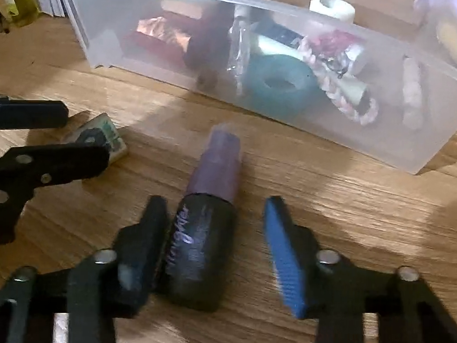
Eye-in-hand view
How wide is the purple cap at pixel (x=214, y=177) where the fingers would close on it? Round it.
2 centimeters
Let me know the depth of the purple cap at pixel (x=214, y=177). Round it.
12 centimeters
